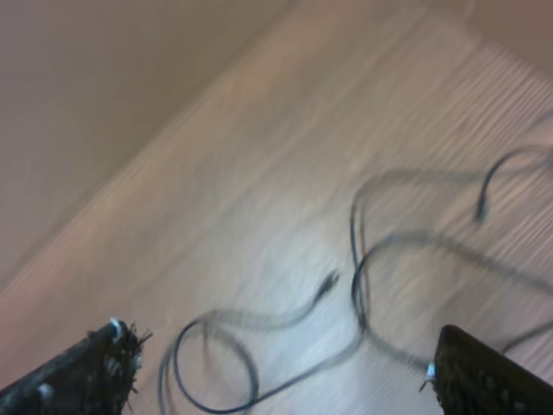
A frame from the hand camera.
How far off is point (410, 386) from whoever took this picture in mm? 412
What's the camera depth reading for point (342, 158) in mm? 494
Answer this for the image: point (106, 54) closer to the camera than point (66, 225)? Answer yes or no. Yes.
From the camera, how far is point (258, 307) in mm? 471
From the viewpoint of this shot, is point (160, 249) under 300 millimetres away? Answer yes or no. No.
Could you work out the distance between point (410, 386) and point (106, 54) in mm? 512
